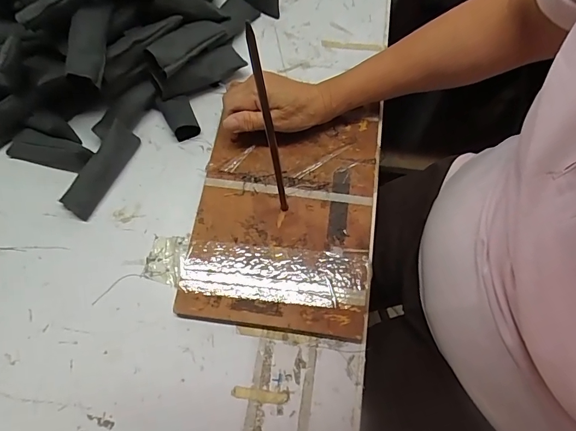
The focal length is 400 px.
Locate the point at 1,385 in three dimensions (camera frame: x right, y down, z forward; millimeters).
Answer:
(-263, 157, 367)

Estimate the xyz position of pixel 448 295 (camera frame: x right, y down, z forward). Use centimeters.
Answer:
(15.0, 7.5, 37.3)

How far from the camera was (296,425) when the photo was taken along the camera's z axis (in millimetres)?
347

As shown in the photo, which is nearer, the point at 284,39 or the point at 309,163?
the point at 309,163

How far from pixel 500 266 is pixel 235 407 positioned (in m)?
0.253

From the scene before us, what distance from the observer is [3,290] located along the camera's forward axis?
39.9 cm

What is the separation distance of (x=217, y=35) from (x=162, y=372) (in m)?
0.369

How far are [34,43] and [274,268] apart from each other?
13.68 inches

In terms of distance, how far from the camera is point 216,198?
16.52 inches

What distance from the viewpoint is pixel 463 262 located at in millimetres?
363

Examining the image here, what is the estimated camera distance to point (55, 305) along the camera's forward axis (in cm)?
39.1

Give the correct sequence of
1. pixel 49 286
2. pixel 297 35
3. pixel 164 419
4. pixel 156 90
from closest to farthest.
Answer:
pixel 164 419, pixel 49 286, pixel 156 90, pixel 297 35

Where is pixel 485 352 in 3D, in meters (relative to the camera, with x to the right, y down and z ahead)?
(0.176, 0.122, 0.357)

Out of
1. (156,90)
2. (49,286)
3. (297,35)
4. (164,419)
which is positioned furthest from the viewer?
(297,35)

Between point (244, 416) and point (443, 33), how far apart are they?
398mm

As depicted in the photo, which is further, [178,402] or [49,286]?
[49,286]

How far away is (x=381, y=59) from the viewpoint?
1.342 feet

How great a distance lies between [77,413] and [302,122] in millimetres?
346

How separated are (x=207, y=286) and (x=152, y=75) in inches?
9.49

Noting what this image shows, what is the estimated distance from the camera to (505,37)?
0.364 metres

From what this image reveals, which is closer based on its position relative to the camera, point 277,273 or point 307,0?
point 277,273

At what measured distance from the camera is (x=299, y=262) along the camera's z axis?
15.41 inches

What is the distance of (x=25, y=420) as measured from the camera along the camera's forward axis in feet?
1.164
